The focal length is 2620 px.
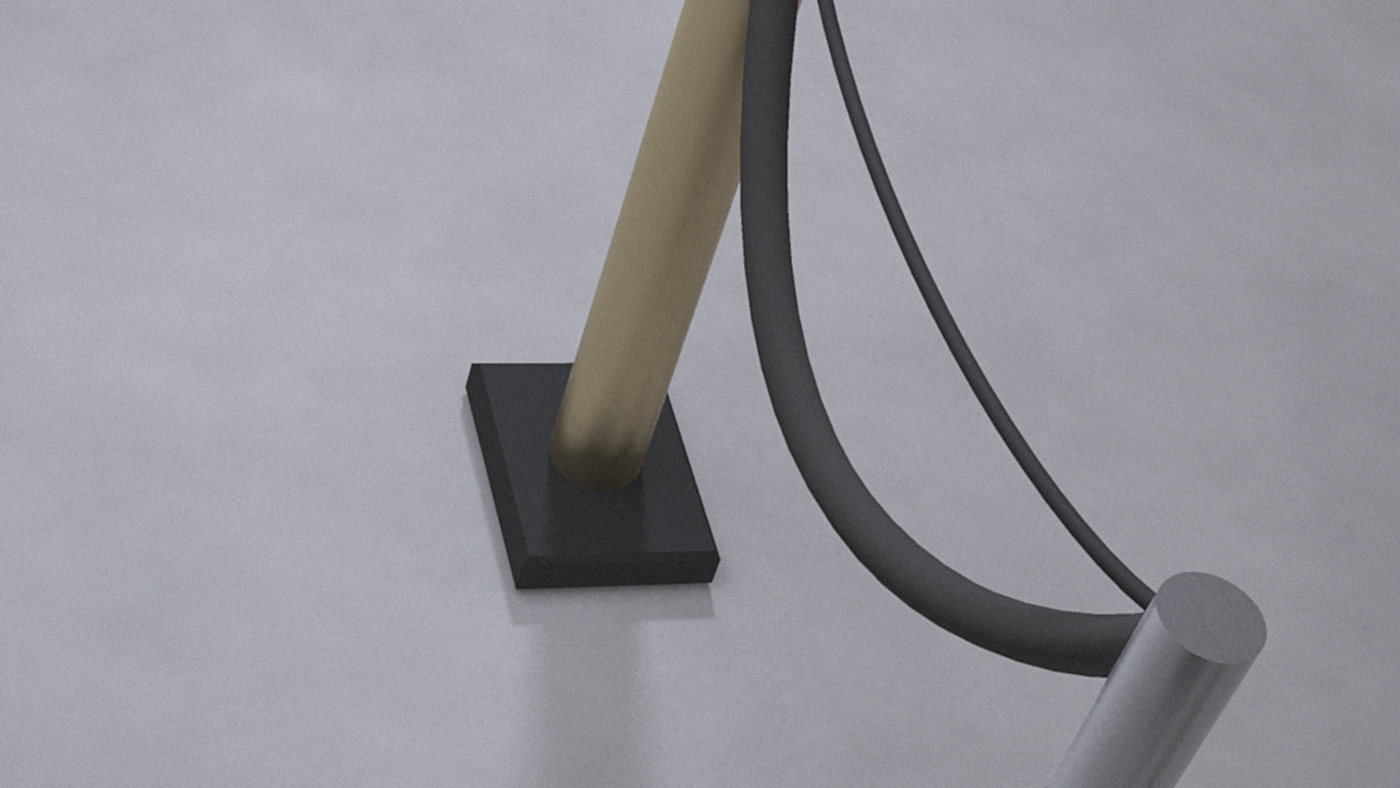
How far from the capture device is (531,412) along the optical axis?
0.813 meters

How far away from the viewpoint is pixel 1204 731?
1.568 ft

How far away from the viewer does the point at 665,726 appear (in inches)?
29.90

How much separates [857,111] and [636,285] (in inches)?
5.56

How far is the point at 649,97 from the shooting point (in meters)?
0.961

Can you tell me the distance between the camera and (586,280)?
88.4cm

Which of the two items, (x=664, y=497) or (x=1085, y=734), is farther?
(x=664, y=497)

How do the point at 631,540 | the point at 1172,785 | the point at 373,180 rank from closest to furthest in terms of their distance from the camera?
the point at 1172,785, the point at 631,540, the point at 373,180

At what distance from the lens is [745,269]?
66.9cm

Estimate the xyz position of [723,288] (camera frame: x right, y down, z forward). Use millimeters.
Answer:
(8, -36, 898)

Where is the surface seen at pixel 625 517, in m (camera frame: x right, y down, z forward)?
(-0.022, 0.037, 0.792)

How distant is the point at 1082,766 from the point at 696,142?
26.0 centimetres

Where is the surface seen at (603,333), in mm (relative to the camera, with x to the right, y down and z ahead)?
(-28, -17, 757)

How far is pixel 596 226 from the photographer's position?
2.966ft

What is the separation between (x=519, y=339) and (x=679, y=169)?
16.3 centimetres

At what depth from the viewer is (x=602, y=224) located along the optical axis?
90.5 cm

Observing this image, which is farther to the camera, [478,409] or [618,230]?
[478,409]

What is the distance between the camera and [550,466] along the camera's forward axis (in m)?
0.799

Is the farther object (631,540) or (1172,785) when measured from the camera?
(631,540)

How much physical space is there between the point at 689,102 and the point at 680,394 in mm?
180

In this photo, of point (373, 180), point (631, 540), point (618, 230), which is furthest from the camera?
point (373, 180)

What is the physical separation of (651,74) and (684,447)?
0.202 metres

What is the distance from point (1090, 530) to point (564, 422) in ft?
0.989
